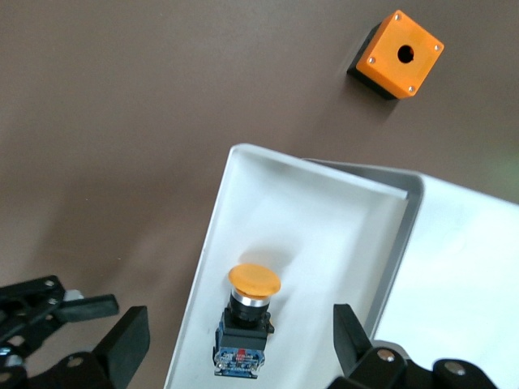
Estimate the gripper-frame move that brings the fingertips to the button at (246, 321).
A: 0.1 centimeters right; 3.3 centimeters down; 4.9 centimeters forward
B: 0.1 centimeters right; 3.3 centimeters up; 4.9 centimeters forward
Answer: A: 0.1 centimeters right; 3.3 centimeters down; 4.9 centimeters forward
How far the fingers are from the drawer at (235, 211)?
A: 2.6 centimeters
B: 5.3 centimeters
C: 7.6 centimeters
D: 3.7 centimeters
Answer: C: 7.6 centimeters
